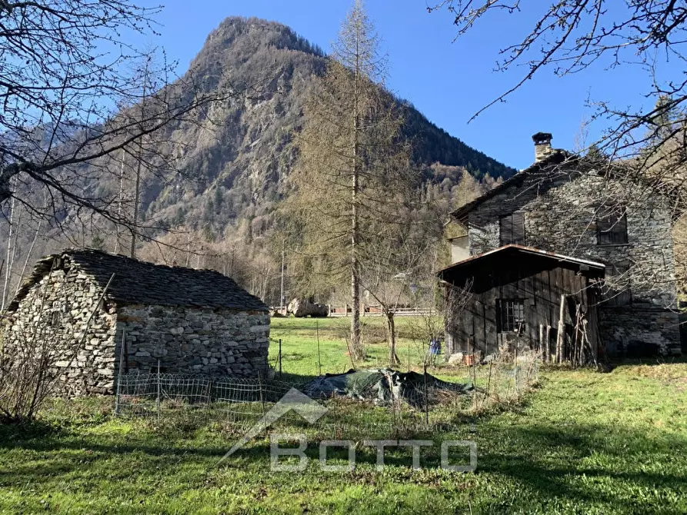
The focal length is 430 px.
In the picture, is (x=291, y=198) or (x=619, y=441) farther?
(x=291, y=198)

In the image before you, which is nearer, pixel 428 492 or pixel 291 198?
pixel 428 492

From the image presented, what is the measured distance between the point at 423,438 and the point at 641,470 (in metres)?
2.51

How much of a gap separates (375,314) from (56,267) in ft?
83.6

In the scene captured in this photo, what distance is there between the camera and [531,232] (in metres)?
17.9

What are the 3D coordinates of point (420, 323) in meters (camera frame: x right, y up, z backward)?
(4.17, -3.61, -23.52)

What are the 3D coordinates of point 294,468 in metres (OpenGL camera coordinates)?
(-0.57, -2.45, -5.04)

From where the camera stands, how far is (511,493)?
422 cm

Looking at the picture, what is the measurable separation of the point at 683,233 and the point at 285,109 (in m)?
18.4

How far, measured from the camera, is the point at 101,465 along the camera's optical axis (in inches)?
204

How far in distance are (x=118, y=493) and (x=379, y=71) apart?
2023cm

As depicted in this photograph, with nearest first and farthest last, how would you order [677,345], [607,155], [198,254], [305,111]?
[607,155] → [198,254] → [677,345] → [305,111]

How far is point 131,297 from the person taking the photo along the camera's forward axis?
33.8 ft

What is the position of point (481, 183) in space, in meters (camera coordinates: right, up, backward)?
(21.33, 11.44, -66.81)

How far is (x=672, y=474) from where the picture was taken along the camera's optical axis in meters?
4.62

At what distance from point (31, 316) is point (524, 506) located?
40.6ft

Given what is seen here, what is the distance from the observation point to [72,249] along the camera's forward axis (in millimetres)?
10188

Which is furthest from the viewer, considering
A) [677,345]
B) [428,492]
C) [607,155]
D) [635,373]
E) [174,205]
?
[174,205]

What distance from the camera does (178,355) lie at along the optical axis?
1119cm

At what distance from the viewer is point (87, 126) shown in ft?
15.9

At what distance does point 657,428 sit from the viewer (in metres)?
6.61

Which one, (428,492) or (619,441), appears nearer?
(428,492)

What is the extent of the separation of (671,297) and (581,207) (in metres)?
14.7
